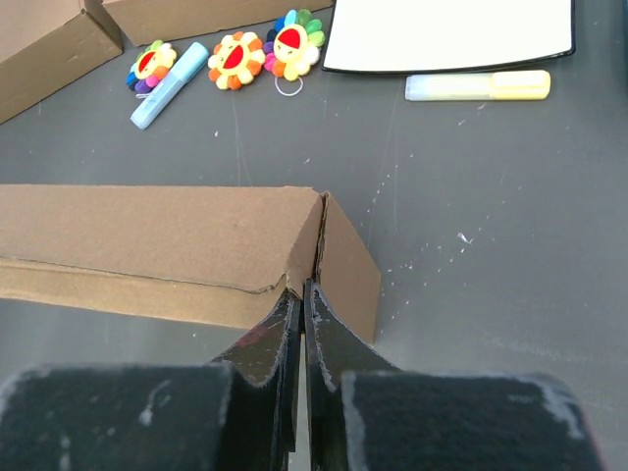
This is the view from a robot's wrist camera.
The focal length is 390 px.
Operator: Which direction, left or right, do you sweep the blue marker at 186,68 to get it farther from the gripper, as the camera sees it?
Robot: Left
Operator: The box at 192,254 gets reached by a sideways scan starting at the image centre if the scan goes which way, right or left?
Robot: Left
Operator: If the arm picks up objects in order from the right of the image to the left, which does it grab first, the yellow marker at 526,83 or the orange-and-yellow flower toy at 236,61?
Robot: The yellow marker
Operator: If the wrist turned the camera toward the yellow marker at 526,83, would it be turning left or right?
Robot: Right
